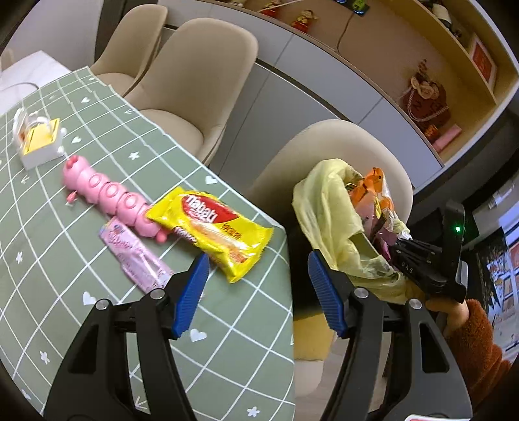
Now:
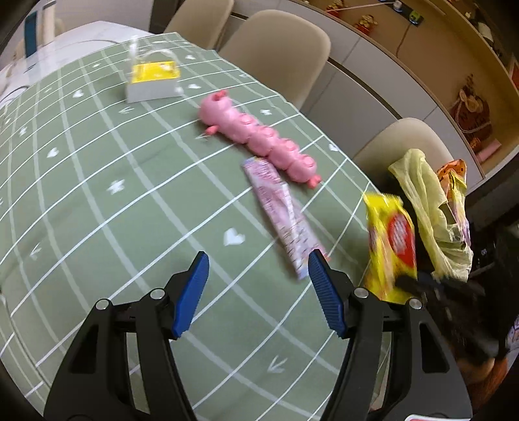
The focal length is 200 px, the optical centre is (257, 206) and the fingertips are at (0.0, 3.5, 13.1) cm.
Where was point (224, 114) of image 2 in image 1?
[79, 177]
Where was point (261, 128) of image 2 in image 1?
[107, 187]
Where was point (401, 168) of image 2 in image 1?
[302, 191]
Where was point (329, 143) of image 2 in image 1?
[207, 175]
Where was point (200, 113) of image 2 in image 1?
[63, 181]
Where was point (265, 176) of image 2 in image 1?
[115, 236]
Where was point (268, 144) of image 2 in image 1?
[112, 205]
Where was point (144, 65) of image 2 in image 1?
[34, 130]
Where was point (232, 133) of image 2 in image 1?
[86, 196]
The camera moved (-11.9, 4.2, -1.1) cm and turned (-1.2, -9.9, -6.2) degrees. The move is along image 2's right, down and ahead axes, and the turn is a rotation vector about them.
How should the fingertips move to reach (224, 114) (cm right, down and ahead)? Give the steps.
Same point in image 1: (79, 177)
Lens distortion: too large to triangulate
Estimated depth ≈ 17.5 cm
Right of the camera ≈ -3.1 cm
Down from the camera ≈ -8.9 cm
Offset = (right, down, depth) − fingertips = (-3.1, -8.9, 17.5) − (0.0, 3.5, 13.1) = (-3.1, -12.4, 4.4) cm
Is that point where the fingertips would close? no
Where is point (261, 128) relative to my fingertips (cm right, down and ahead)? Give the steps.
Same point in image 1: (107, 187)
Lens distortion: too large to triangulate
Estimated depth ≈ 18.7 cm
Right of the camera ≈ 0.4 cm
Down from the camera ≈ -7.7 cm
Offset = (right, down, depth) − fingertips = (0.4, -7.7, 18.7) − (0.0, 3.5, 13.1) = (0.4, -11.2, 5.6) cm
Is that point where the fingertips would close? no
